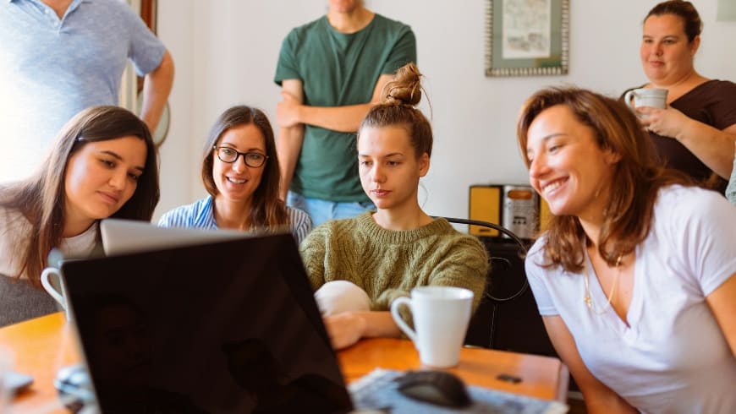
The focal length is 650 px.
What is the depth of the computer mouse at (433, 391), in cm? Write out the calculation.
Edges: (394, 380), (470, 395)
True span: about 9.0 cm
Span in the image = sqrt((470 - 394)^2 + (395 - 380)^2) = 77 px
Distance = focal length * true span / span in the image = 650 * 9.0 / 77 = 76.0 cm
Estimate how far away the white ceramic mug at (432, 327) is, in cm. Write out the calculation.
Edges: (390, 312), (472, 312)
True span: about 11.3 cm
Span in the image = 472 - 390 = 82 px
Distance = focal length * true span / span in the image = 650 * 11.3 / 82 = 89.6 cm
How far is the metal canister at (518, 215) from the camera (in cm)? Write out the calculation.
Edges: (521, 185), (521, 239)
True span: about 22.9 cm
Span in the image = 239 - 185 = 54 px
Distance = focal length * true span / span in the image = 650 * 22.9 / 54 = 275.6 cm
